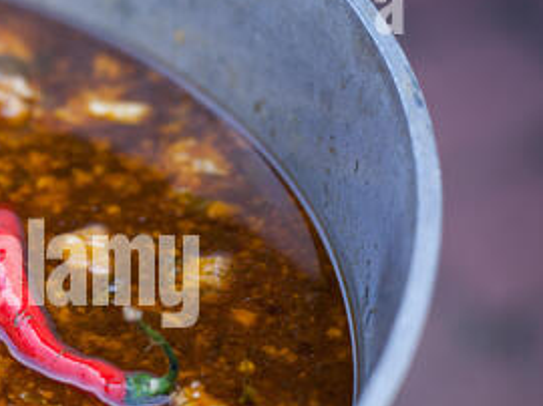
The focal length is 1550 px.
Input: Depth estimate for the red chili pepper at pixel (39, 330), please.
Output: 0.518 metres
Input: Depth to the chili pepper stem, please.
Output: 0.502 metres
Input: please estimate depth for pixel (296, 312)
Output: 0.539 metres
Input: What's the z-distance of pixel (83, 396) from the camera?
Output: 0.509 metres
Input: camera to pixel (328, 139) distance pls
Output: 0.558 metres
